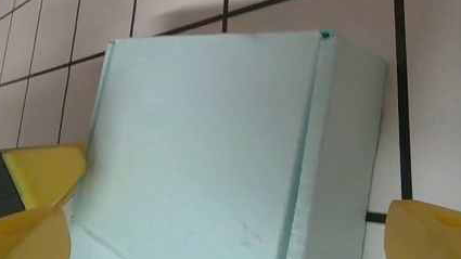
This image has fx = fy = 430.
The along-axis distance from the fingertips to the paper box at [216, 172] works out to 0.059 m.
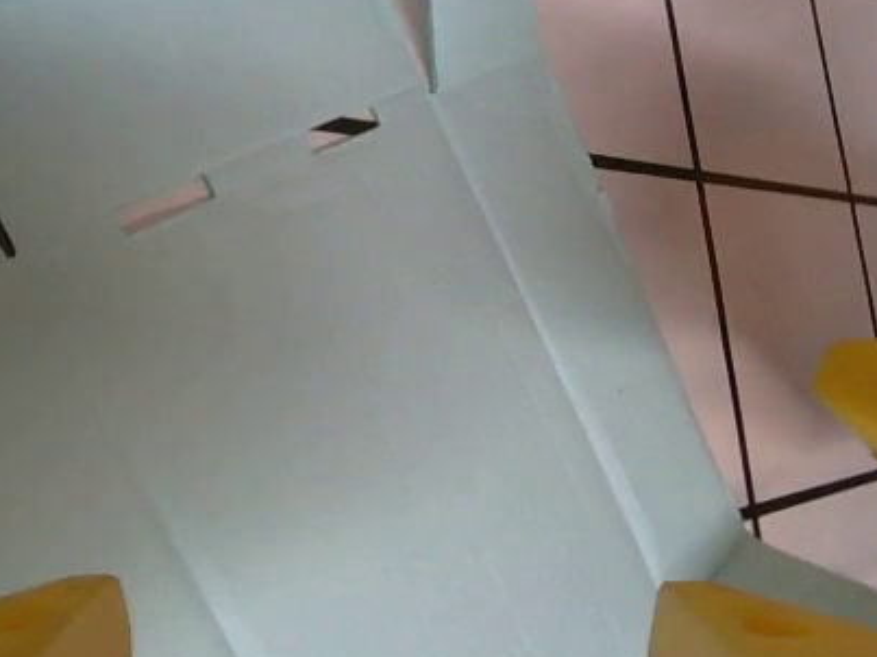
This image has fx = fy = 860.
The along-axis distance from the fingertips to the paper box at [275, 412] works out to 0.066 m.
